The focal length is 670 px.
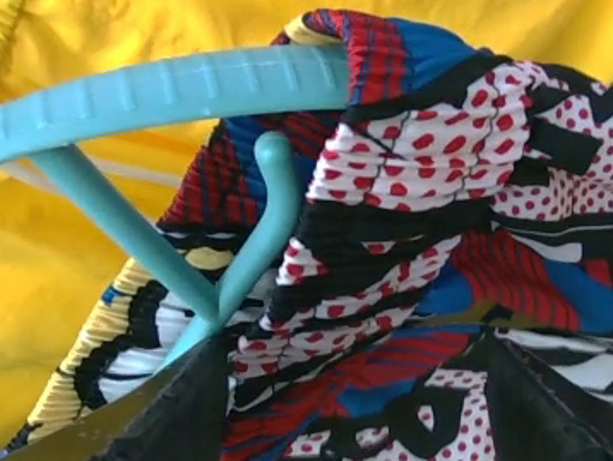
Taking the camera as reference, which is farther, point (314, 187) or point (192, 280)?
point (192, 280)

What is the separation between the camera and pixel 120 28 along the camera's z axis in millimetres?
247

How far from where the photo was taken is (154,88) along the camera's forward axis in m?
0.099

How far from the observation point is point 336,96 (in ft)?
0.335

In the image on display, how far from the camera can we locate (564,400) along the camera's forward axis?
0.098m

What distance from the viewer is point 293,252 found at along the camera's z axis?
4.79 inches

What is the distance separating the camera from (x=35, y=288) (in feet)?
0.857

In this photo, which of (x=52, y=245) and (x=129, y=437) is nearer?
(x=129, y=437)

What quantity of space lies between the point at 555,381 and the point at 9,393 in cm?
24.5

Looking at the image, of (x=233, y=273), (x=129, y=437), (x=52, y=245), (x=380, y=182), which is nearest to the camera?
(x=129, y=437)

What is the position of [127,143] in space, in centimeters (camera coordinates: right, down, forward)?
(-6.8, -3.3, 26.6)

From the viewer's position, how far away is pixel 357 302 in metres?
0.136

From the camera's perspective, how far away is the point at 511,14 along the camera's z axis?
0.359 meters

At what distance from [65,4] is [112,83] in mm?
154

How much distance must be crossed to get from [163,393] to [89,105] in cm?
4.5

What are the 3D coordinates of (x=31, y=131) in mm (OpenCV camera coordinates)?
(-39, -14, 101)

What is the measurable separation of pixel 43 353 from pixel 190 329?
154 millimetres

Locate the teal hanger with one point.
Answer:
(100,101)
